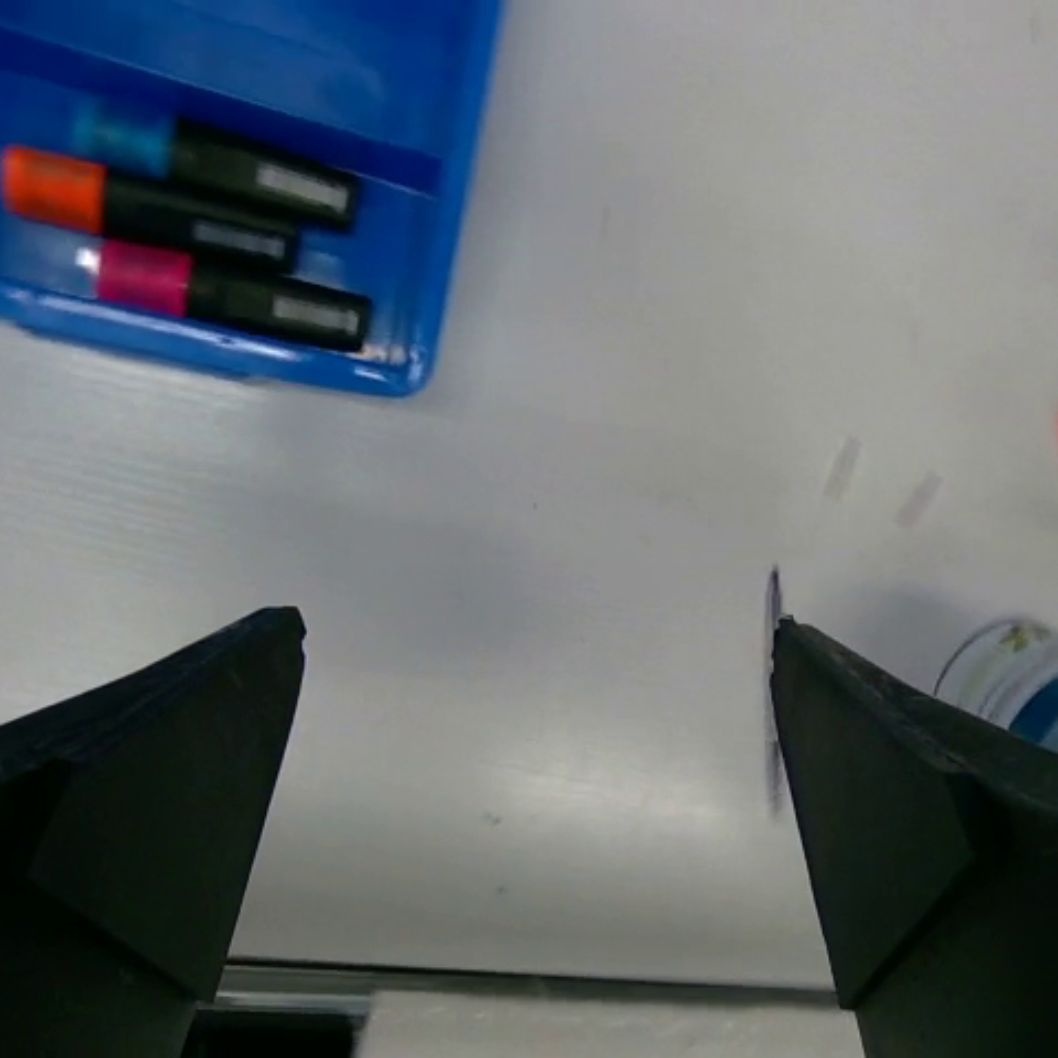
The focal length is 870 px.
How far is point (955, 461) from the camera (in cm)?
48.4
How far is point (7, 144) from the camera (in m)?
0.327
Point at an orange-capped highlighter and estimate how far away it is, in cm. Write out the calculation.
Position in the image: (54, 188)
Edge pixels: (141, 242), (156, 182)
Size in the image = sqrt((156 - 141)**2 + (242 - 182)**2) = 62 px
True size ~ 2.3 cm
Distance = focal length * true size / size in the image = 870 * 2.3 / 62 = 32.3 cm
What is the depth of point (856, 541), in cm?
47.3
